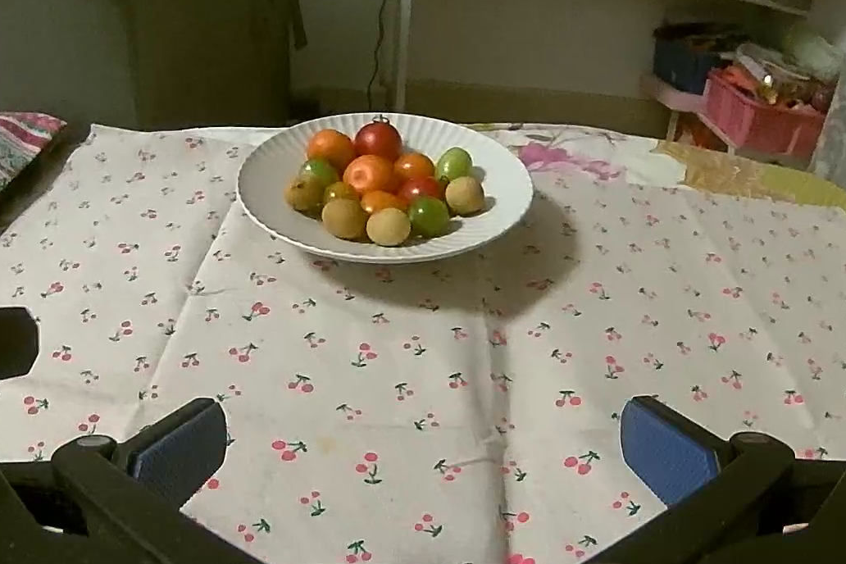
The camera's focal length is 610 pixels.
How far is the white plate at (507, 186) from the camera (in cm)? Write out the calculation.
True span ≈ 20.8 cm
Edge pixels: (237, 184), (533, 193)
Span in pixels = sqrt((533 - 237)^2 + (193 - 184)^2) = 296 px
Distance from the camera = focal length * true span / span in pixels = 610 * 20.8 / 296 = 42.9 cm
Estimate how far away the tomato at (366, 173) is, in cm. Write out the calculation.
True span ≈ 3.8 cm
Edge pixels: (342, 178), (393, 169)
Span in pixels = sqrt((393 - 342)^2 + (178 - 169)^2) = 52 px
Distance from the camera = focal length * true span / span in pixels = 610 * 3.8 / 52 = 44.6 cm
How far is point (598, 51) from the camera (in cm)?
140.4
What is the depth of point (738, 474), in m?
0.075
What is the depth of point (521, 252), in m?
0.448
